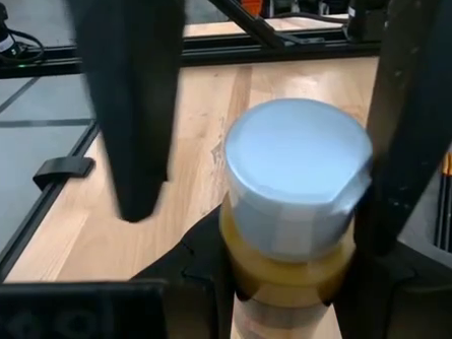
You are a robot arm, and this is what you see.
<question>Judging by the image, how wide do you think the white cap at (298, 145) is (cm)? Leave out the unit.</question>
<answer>2.6</answer>
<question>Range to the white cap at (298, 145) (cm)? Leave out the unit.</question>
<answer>6.3</answer>
